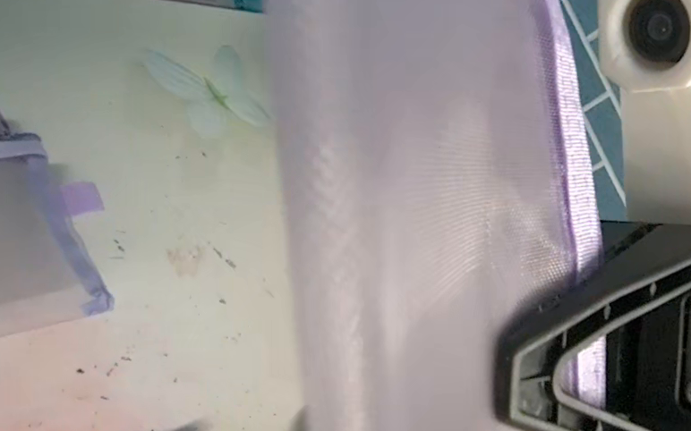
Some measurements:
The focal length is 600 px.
Tell me the distance from the viewpoint to the point at (215, 77).
22.6 inches.
Which has more distance from the camera: the point at (200, 203) or the point at (643, 54)?
The point at (200, 203).
The point at (238, 155) from the point at (643, 54), distance?
17.7 inches.
How far from the camera would you say the point at (69, 405) is?
15.9 inches.
Is the point at (81, 405) farther from the camera than the point at (166, 59), or is it the other way around?
The point at (166, 59).
What is the distance between the camera and the point at (238, 155)?
22.0 inches.
What distance separates the point at (166, 59) from the point at (200, 203)?
4.7 inches.
